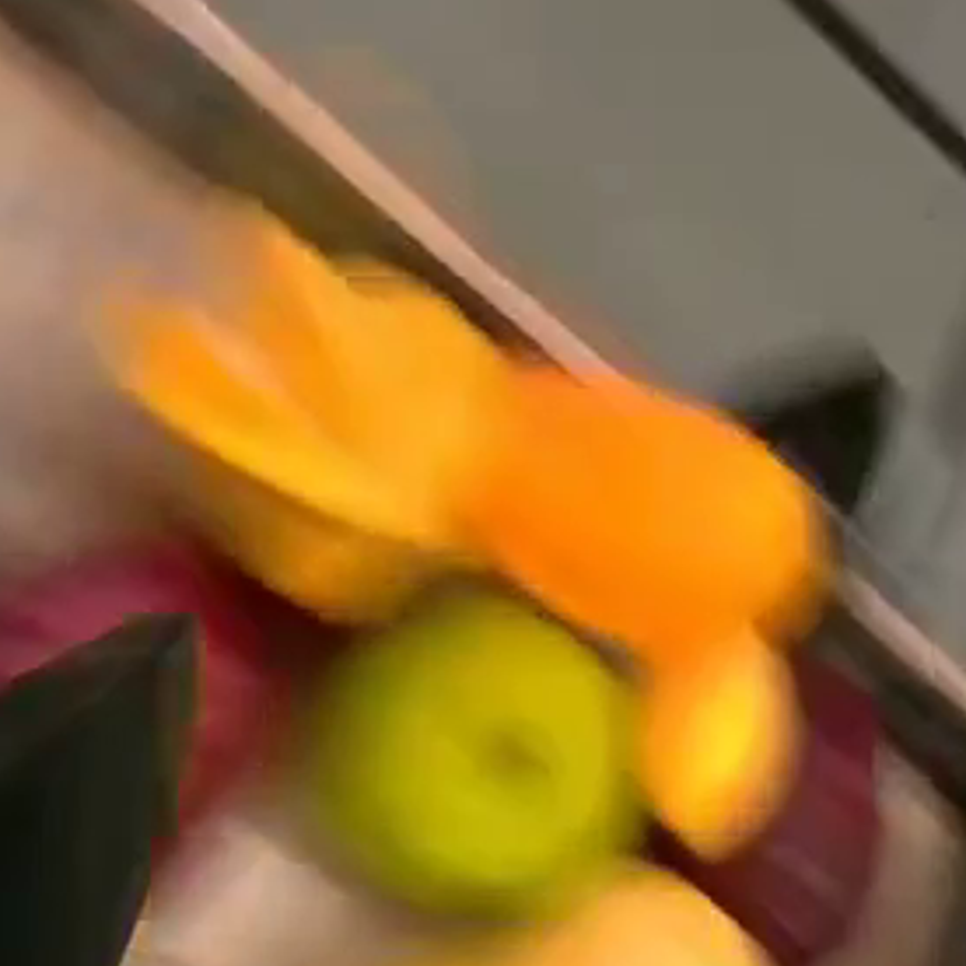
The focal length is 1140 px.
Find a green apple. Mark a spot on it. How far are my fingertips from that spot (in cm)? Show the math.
Where the fingertips would meet: at (597, 658), depth ≈ 10.9 cm
Green apple: at (488, 757), depth ≈ 23.9 cm
Forward = object depth - fingertip depth = 23.9 - 10.9 = 13.0 cm
Right of the fingertips ≈ -1.0 cm
Down from the fingertips ≈ 4.3 cm
Total distance = √(forward² + right² + down²) = √(13.0² + (-1.0)² + 4.3²) = 13.7 cm
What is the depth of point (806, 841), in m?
0.265
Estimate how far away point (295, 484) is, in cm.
19.8
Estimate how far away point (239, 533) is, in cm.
21.2
